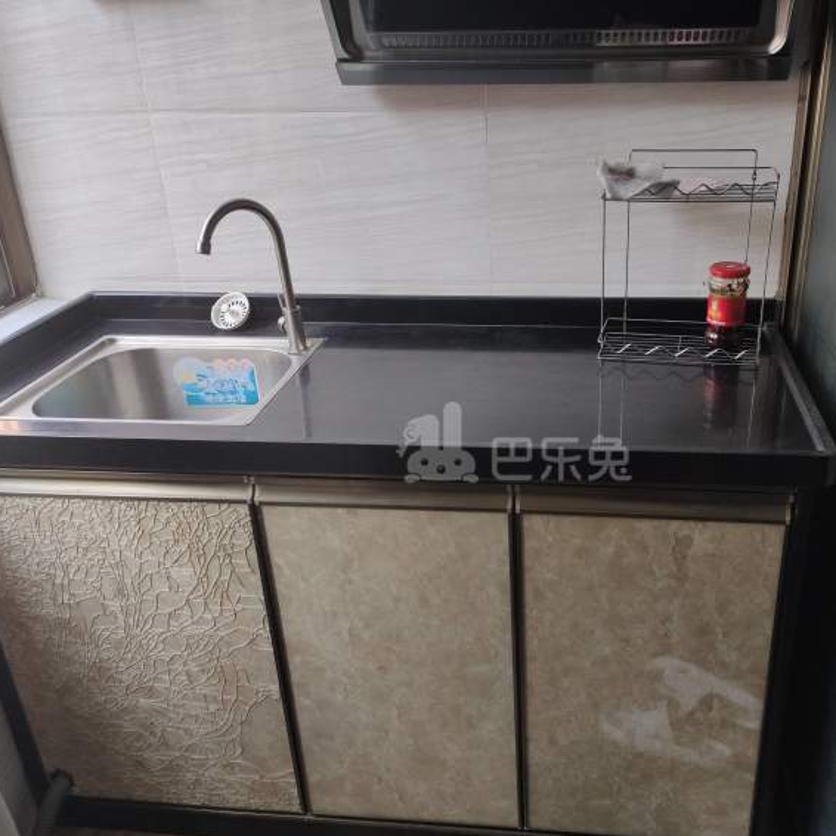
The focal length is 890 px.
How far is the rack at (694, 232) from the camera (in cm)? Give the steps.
Edges: (689, 148), (689, 364)
Actual size ≈ 35.0 cm
Size in the image = 364 − 148 = 216 px
Distance = focal length × actual size ÷ size in the image = 890 × 35.0 ÷ 216 = 144.2 cm
